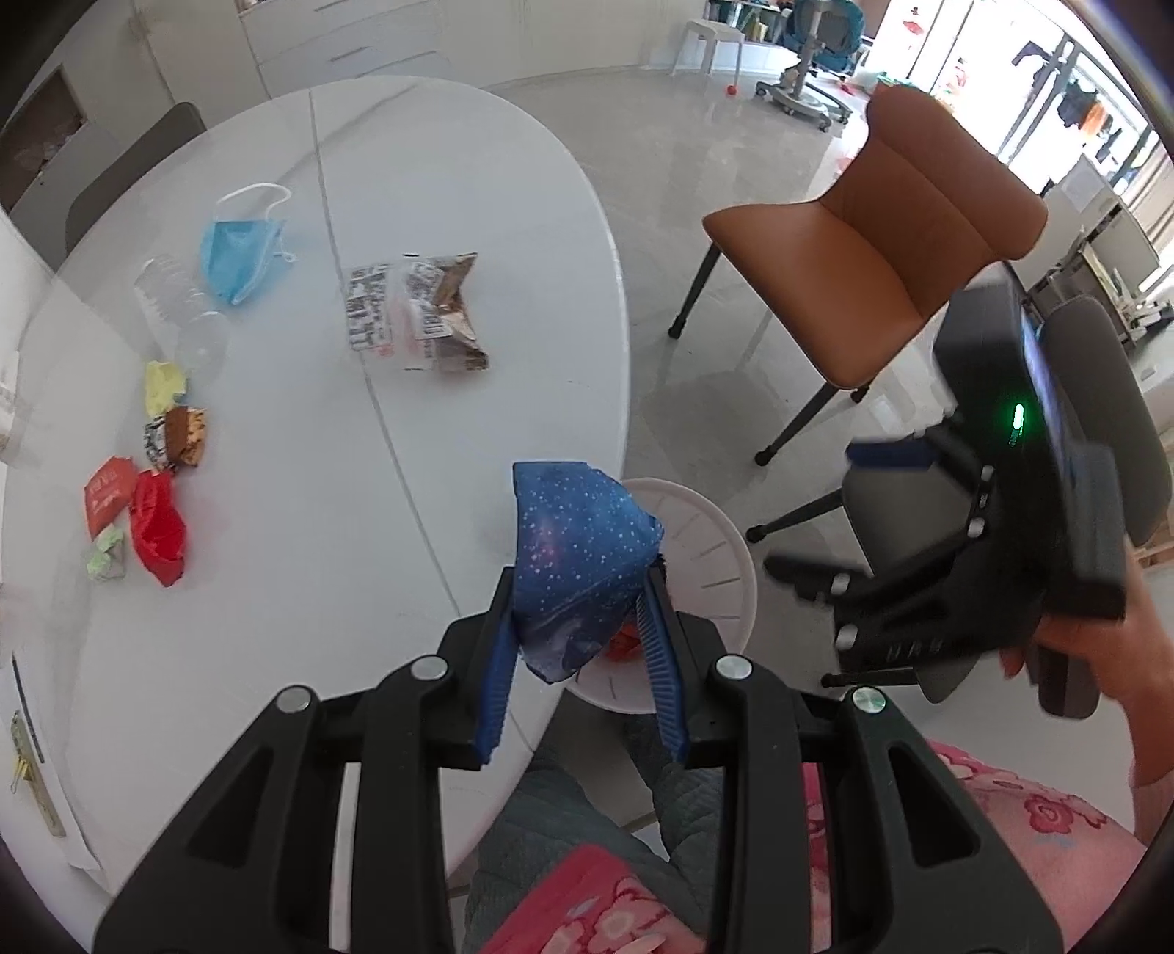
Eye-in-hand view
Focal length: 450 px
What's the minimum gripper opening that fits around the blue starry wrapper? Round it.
3 centimeters
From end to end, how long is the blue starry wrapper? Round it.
5 centimeters
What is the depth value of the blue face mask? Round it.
27 centimeters
